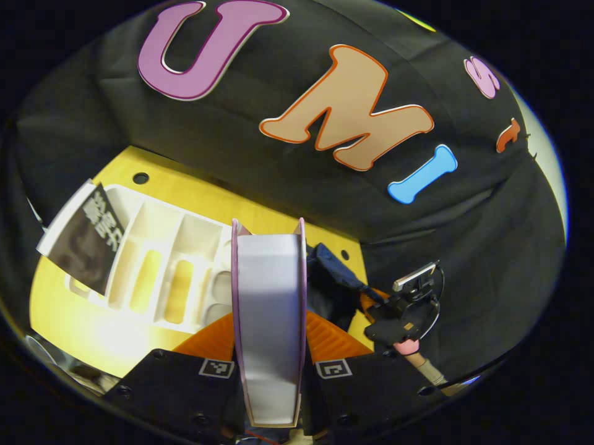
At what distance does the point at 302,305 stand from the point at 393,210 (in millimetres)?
734

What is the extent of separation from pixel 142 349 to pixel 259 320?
1.383ft

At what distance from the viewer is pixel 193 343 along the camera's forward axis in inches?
2.99

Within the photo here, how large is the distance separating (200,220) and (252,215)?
33.1cm

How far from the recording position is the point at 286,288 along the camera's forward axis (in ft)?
0.315

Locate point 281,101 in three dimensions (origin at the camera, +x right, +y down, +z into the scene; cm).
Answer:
(-2.3, -27.2, 32.1)

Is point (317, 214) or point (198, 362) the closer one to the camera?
point (198, 362)

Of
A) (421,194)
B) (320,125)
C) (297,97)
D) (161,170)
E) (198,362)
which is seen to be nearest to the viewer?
(198,362)

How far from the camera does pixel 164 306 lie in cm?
34.1

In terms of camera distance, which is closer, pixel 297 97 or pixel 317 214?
pixel 297 97

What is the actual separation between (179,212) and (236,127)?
0.248 m

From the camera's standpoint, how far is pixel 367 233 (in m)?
0.871

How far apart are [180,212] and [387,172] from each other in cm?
56.2

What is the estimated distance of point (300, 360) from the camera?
82 millimetres

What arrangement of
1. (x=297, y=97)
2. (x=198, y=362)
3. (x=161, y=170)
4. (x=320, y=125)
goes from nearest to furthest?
(x=198, y=362) < (x=297, y=97) < (x=320, y=125) < (x=161, y=170)

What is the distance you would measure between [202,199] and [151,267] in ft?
0.996

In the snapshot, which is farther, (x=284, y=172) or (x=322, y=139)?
(x=284, y=172)

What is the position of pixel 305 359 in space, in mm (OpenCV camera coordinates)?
(7, 77, 76)

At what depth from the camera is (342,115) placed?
1.149 ft

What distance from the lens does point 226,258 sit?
34.8cm

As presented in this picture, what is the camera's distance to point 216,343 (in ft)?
0.264

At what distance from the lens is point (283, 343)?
87 millimetres

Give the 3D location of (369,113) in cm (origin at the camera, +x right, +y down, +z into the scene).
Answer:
(16.0, -26.0, 34.1)
